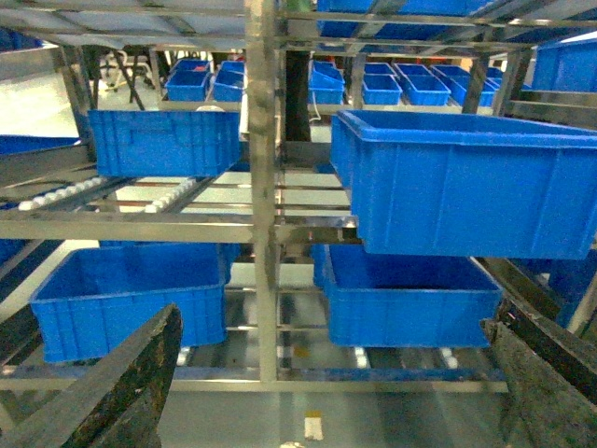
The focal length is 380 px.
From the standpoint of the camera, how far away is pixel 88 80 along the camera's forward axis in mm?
1150

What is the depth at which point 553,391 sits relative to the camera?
80 millimetres

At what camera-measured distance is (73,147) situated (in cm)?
115.3

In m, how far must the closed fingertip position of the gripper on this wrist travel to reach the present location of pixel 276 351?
0.768

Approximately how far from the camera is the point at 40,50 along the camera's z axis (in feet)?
3.319

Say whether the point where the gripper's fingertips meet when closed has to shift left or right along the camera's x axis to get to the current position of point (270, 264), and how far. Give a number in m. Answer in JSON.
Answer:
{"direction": "left", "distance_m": 0.080}

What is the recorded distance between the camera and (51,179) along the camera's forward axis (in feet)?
3.422

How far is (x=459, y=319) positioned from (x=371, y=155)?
2.115 ft

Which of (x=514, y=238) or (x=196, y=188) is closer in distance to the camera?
(x=514, y=238)

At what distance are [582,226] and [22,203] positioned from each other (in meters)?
0.940

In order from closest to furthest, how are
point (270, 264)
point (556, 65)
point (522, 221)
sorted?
1. point (522, 221)
2. point (270, 264)
3. point (556, 65)

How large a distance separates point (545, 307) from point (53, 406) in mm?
1241

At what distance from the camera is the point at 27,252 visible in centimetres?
104.2

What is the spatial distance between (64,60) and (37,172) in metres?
0.352

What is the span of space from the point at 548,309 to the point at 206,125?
40.94 inches

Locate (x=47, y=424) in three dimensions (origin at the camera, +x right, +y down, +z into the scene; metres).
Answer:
(-0.043, 0.031, 0.062)

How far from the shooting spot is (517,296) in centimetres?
120.1

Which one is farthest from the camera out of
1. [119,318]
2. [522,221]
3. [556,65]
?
[556,65]

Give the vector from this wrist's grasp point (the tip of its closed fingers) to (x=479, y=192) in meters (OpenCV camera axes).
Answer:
(0.217, -0.076, 0.394)

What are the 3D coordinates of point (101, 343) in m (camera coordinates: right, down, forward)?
(-0.484, 0.257, 0.882)

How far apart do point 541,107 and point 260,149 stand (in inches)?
34.53

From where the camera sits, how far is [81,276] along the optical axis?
107.1 centimetres

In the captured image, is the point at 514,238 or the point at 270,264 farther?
the point at 270,264

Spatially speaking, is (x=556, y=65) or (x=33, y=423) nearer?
(x=33, y=423)

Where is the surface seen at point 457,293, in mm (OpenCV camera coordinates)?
(367, 147, 925)

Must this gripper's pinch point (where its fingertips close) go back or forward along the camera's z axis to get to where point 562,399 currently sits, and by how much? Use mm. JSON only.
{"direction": "back", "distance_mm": 22}

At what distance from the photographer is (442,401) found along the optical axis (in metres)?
1.149
